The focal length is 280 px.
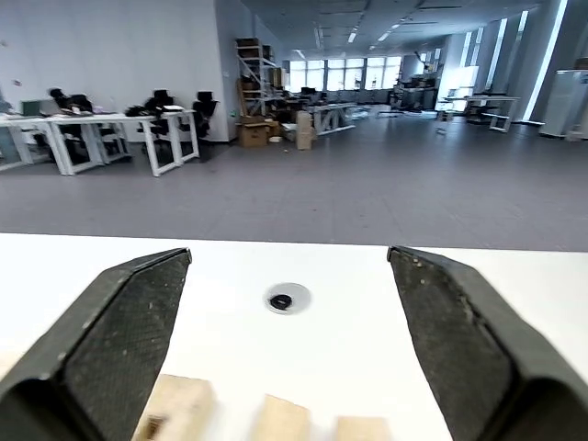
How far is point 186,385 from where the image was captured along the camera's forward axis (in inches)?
8.44

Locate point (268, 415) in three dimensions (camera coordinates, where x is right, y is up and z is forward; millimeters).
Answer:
(-15, -125, 198)

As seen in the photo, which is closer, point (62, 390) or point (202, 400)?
point (62, 390)

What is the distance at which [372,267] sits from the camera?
1.279 ft

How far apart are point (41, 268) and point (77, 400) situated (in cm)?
47.6

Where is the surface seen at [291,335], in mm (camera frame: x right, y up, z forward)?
(2, -100, 288)

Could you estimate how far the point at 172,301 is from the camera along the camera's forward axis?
3.47 inches

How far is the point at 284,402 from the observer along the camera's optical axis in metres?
0.206

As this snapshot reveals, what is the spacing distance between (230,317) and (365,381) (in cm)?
15.5

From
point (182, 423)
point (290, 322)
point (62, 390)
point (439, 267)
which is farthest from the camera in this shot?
point (290, 322)

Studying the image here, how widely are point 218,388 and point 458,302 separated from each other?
23.1cm

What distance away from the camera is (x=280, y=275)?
380 mm

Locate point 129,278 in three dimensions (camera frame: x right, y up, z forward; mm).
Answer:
(-40, -10, 69)

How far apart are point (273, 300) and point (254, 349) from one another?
0.071 meters

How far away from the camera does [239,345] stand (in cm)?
27.8

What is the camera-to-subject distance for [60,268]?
40.3 cm

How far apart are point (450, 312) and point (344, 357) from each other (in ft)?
0.722

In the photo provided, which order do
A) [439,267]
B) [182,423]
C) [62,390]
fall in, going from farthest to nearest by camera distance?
[182,423] → [439,267] → [62,390]

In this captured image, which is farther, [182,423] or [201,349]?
[201,349]

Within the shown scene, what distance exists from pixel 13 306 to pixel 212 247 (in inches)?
9.79

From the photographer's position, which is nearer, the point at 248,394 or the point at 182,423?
the point at 182,423

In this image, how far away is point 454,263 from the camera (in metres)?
0.071

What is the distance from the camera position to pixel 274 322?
30.4 cm
